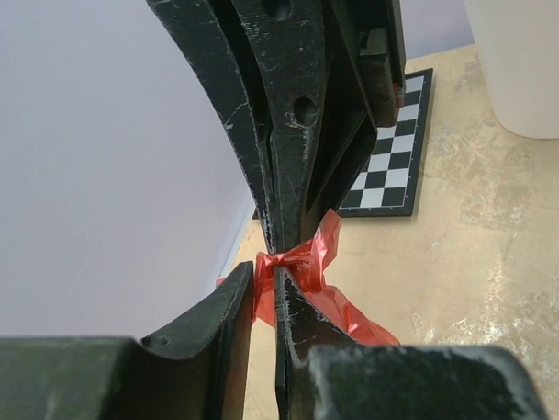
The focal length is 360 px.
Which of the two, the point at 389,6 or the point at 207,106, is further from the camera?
the point at 207,106

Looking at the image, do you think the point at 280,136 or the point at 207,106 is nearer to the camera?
the point at 280,136

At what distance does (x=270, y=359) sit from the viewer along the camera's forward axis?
0.556 m

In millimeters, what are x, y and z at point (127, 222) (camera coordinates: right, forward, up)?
(-252, 593, -22)

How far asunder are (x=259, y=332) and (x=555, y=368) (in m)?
0.398

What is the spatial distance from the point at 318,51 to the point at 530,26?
40.6 centimetres

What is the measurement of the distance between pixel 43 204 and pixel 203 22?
503 mm

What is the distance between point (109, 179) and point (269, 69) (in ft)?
1.750

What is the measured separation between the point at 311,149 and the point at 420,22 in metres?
0.731

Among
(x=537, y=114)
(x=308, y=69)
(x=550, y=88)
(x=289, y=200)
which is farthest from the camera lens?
(x=537, y=114)

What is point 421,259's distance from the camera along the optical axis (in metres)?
0.507

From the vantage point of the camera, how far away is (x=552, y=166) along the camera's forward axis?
47.6 cm

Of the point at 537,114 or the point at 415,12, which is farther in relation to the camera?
the point at 415,12

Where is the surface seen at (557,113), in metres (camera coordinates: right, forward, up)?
(0.361, 0.458, 0.125)

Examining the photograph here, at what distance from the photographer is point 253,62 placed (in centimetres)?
11.6

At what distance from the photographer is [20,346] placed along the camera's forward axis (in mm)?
33

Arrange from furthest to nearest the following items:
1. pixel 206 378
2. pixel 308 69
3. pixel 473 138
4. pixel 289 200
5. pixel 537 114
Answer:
pixel 473 138 → pixel 537 114 → pixel 289 200 → pixel 308 69 → pixel 206 378

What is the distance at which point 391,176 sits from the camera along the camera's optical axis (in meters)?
0.588

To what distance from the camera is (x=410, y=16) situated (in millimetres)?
701

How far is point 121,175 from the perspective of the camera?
0.586 metres

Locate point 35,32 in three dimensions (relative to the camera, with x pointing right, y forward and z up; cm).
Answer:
(-33.1, 48.7, 24.0)

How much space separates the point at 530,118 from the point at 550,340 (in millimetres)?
291

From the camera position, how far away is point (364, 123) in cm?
15.9
